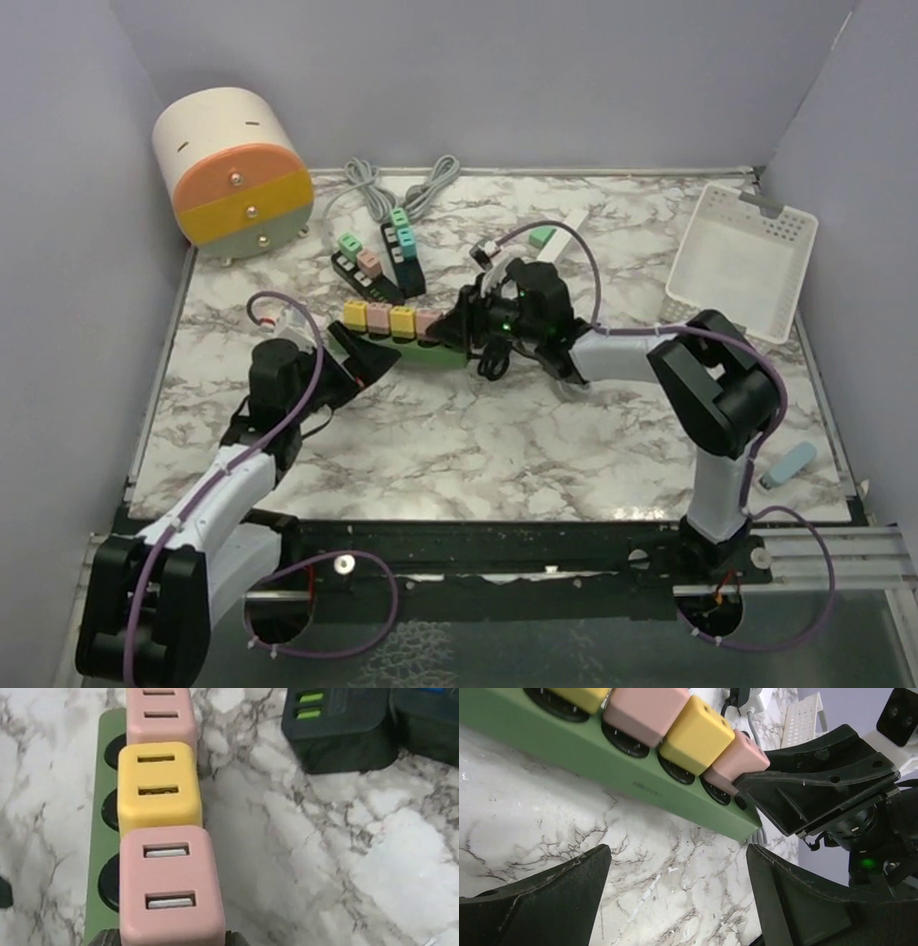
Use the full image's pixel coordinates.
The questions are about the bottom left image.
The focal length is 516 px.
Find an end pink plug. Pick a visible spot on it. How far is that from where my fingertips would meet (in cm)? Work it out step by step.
Where the fingertips would meet: pixel (175, 943), depth ≈ 14.9 cm
End pink plug: pixel (169, 902), depth ≈ 13.1 cm
Ahead = object depth − fingertip depth = 13.1 − 14.9 = -1.8 cm
Right of the fingertips ≈ -0.1 cm
Down from the fingertips ≈ -1.3 cm
Straight-line distance = √(ahead² + right² + down²) = √((-1.8)² + (-0.1)² + (-1.3)²) = 2.2 cm
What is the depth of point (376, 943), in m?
0.22
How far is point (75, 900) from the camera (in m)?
0.31
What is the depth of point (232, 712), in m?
0.30
